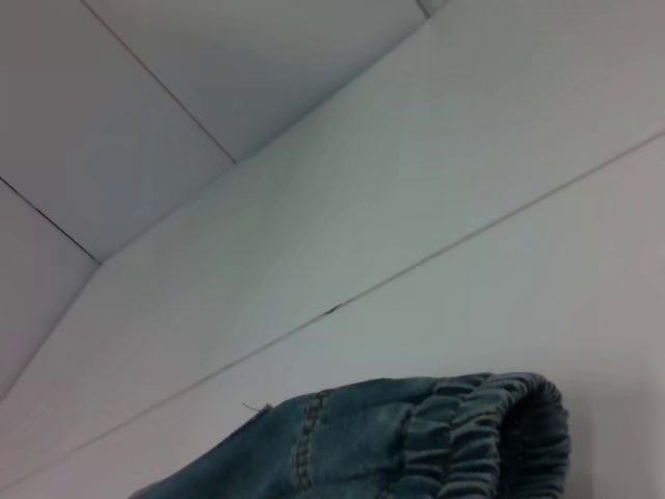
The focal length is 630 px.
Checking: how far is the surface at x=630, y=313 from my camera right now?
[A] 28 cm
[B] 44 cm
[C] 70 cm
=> [A] 28 cm
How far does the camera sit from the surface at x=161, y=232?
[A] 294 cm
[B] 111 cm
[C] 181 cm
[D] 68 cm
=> [B] 111 cm
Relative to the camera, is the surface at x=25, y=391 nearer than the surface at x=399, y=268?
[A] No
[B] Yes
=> [A] No
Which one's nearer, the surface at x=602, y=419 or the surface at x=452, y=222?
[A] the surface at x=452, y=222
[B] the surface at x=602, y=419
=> [B] the surface at x=602, y=419
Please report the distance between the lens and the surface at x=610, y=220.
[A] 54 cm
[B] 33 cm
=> [B] 33 cm
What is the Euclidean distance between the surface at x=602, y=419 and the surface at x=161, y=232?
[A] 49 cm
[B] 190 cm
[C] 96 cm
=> [C] 96 cm
